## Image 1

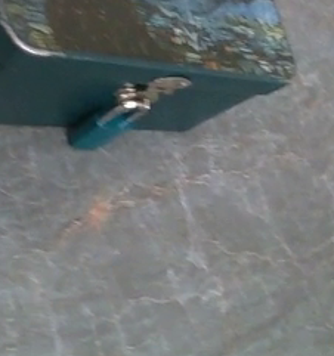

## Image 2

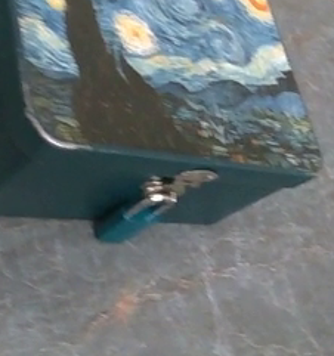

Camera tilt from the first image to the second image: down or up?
Up

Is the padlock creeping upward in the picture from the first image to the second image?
No

